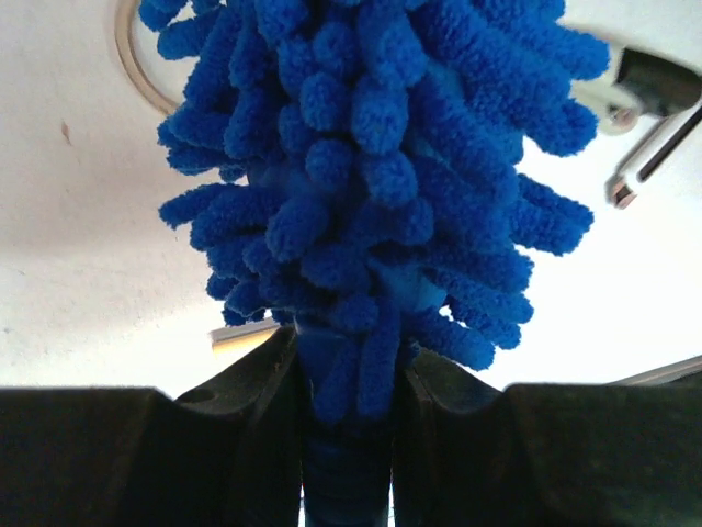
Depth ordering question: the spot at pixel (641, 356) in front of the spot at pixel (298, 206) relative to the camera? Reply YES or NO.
NO.
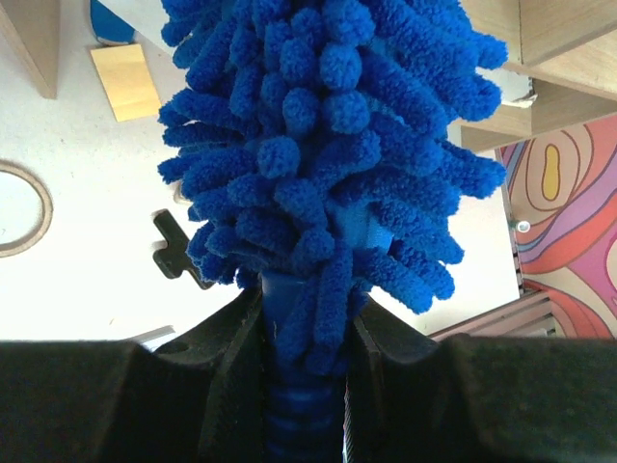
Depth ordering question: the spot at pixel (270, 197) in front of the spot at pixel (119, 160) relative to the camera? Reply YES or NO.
YES.
